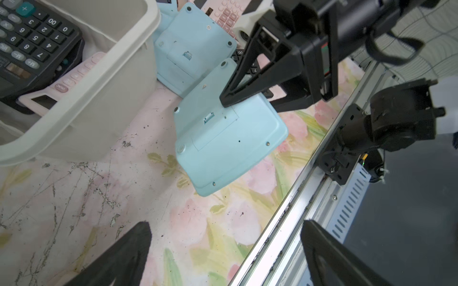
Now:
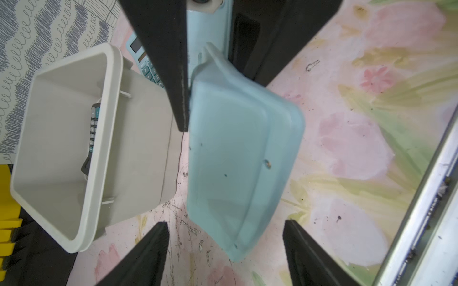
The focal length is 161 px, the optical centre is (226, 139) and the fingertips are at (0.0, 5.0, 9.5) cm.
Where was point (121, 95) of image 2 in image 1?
[143, 45]
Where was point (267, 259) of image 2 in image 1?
[183, 237]
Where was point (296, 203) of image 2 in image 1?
[220, 198]
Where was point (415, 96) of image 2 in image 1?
[291, 160]
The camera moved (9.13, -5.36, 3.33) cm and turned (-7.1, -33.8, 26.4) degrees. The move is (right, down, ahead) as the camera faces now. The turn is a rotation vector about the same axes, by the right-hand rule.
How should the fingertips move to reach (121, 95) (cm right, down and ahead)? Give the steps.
In image 1: (143, 45)
Lens distortion: small
Corrected for the turn = (143, 45) rotated by (7.1, 33.8, -26.4) degrees = (207, 58)
Shift in x = 207 - 121 = 86 px
Pixels from centre = 207 - 226 = -19 px
Depth = (focal length * move right - pixels from centre * move ahead) / shift = (161 * 9.13 - (-19) * 3.33) / 86 = (1469.93 - (-63.27)) / 86 = 1533.2 / 86 = 17.8 cm
Right of the camera ~ -11.6 cm
Down from the camera ~ -4.6 cm
From the fingertips = (right, down, depth) - fingertips = (-11.6, -4.6, 17.8) - (0.0, 5.0, 9.5) = (-11.6, -9.6, 8.3) cm
Between the fingers? no
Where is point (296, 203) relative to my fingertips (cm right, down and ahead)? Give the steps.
In image 1: (220, 198)
Lens distortion: small
Corrected for the turn = (220, 198) rotated by (7.1, 33.8, -26.4) degrees = (350, 158)
Shift in x = 350 - 296 = 54 px
Pixels from centre = 350 - 226 = 124 px
Depth = (focal length * move right - pixels from centre * move ahead) / shift = (161 * 9.13 - 124 * 3.33) / 54 = (1469.93 - 412.92) / 54 = 1057.01 / 54 = 19.6 cm
Right of the camera ~ 8.5 cm
Down from the camera ~ 7.3 cm
From the fingertips = (right, down, depth) - fingertips = (8.5, 7.3, 19.6) - (0.0, 5.0, 9.5) = (8.5, 2.3, 10.1) cm
Between the fingers? no
